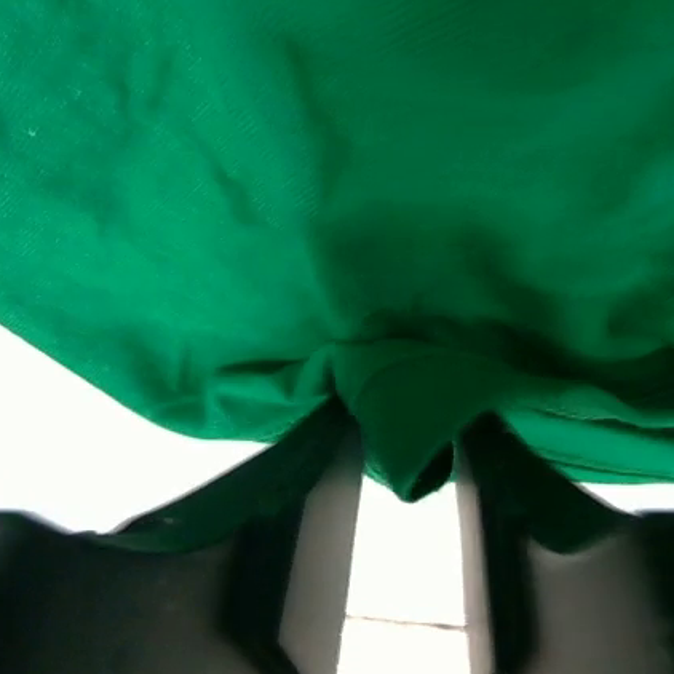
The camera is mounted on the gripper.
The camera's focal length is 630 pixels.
The off-center distance of the close t-shirt at <438, 182> from the gripper centerline is 0.007 metres to the right.
